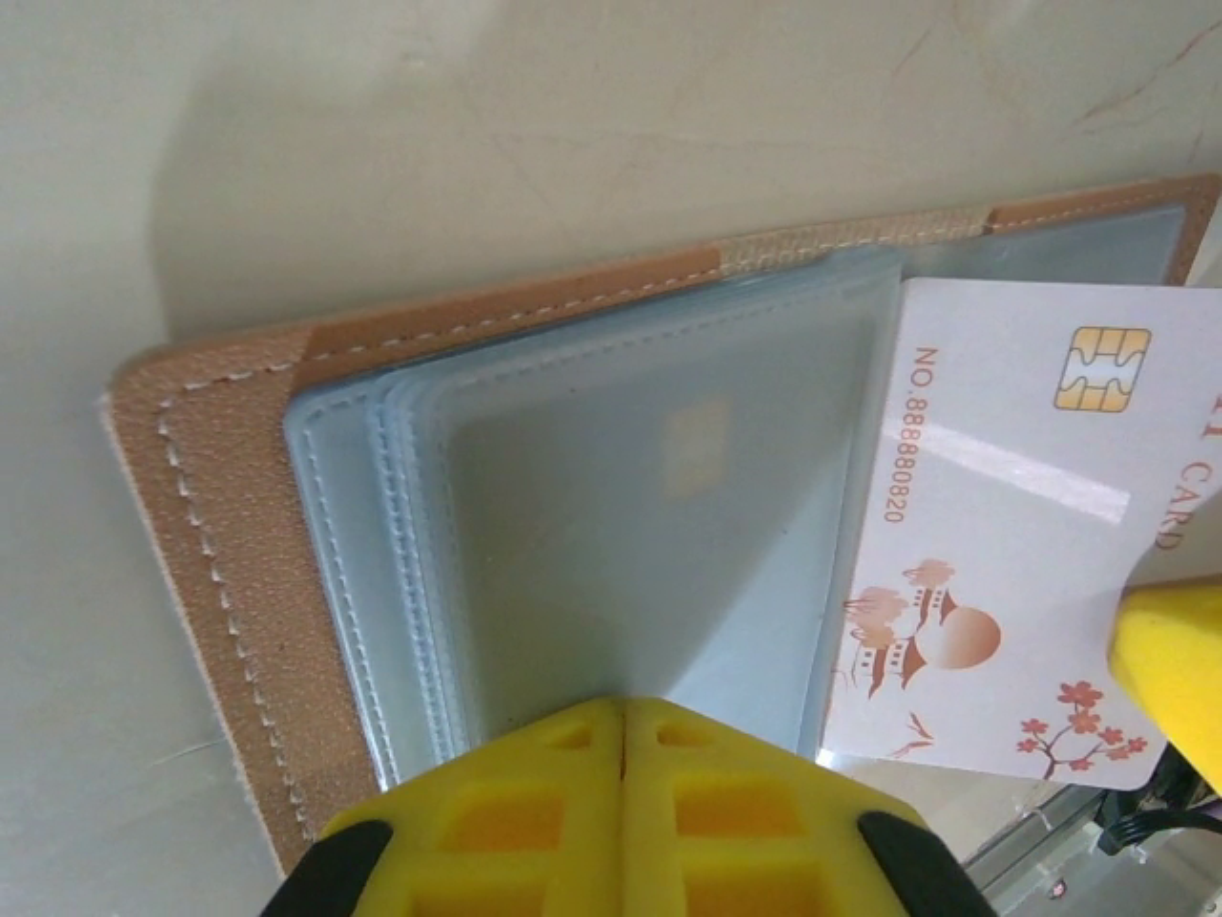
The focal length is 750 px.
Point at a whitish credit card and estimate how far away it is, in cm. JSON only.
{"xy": [993, 526], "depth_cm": 10.4}
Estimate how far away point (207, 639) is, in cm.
6.9
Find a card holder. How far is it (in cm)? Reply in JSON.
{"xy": [210, 497], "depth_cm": 6.4}
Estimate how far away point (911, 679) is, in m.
0.116
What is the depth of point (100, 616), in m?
0.066
